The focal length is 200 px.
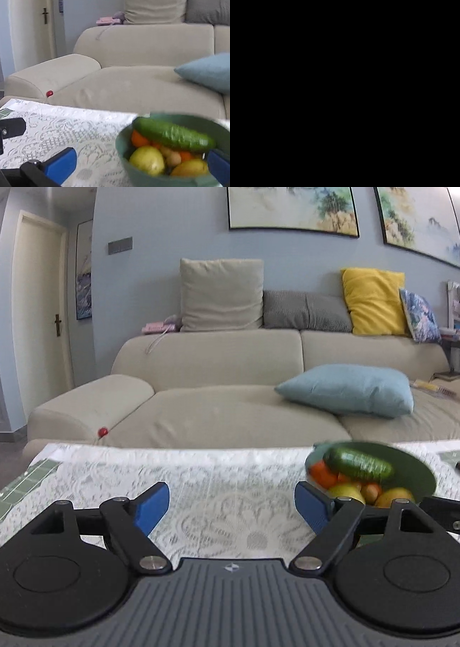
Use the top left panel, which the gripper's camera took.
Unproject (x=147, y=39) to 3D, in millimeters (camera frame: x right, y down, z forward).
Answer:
(208, -352, 1287)

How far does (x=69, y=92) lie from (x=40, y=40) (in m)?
2.39

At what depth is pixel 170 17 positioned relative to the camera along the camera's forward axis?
1.27 m

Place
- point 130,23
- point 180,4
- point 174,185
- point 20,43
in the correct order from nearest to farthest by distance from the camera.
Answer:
point 174,185 < point 180,4 < point 130,23 < point 20,43

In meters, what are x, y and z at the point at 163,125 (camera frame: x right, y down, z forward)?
(0.078, 0.053, 0.323)

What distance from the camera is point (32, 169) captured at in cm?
8.2

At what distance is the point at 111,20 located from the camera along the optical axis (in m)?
1.47

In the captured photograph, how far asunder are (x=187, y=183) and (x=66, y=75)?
3.186 feet

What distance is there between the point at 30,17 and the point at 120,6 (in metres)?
1.75

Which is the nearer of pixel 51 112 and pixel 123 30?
pixel 51 112

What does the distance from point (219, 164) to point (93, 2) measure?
1681 mm

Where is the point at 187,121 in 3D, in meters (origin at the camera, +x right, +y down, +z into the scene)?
(0.144, 0.056, 0.386)

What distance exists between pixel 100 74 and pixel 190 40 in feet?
1.97

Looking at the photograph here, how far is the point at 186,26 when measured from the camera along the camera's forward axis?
1214 millimetres

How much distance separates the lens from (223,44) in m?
1.11

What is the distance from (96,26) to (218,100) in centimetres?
122.6

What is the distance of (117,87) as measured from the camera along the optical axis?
2.761 ft

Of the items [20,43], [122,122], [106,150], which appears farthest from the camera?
[20,43]

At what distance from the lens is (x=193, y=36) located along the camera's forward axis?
1.18 m

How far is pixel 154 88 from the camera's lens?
78.9 cm

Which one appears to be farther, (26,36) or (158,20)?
(26,36)

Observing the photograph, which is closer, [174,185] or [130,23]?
[174,185]

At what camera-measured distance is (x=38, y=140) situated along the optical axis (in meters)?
0.50
